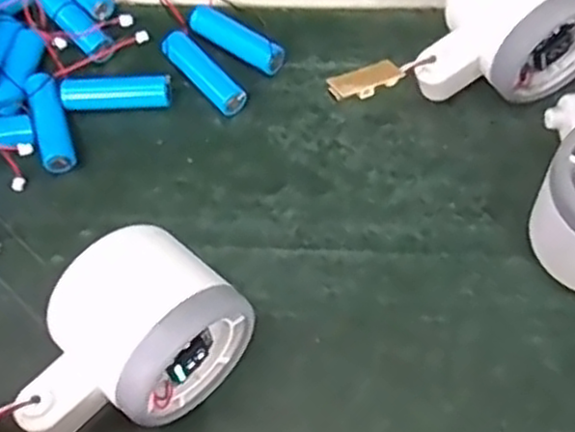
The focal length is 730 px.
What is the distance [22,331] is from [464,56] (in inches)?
8.95

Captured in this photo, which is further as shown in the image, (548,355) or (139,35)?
(139,35)

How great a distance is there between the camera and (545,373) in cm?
28.2

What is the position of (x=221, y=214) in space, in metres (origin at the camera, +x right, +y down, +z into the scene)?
(-0.030, -0.001, 0.333)

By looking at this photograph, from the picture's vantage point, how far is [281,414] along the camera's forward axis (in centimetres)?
28.4

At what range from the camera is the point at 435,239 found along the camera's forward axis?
1.038 ft

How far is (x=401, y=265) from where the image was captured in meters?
0.31

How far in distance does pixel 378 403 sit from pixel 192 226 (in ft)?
0.38

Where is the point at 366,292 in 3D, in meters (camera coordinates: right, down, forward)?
(0.033, 0.032, 0.306)

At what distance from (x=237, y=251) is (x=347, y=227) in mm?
50

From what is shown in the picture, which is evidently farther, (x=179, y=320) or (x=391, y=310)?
(x=391, y=310)

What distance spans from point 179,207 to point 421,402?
13.9cm

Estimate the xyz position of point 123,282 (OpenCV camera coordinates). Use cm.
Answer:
(-5.9, 2.4, 26.8)

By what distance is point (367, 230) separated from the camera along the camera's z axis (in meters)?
0.32

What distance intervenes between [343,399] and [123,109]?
178 millimetres

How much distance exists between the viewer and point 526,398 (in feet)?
0.91

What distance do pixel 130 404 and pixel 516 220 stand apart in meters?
0.18

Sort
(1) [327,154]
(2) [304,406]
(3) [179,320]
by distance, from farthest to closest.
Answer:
(1) [327,154]
(2) [304,406]
(3) [179,320]

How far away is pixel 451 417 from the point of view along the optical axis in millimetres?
278

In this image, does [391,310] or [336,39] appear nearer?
[391,310]

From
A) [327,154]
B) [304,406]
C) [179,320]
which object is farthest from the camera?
[327,154]

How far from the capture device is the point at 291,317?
0.30 m

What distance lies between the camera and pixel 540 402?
0.906 ft
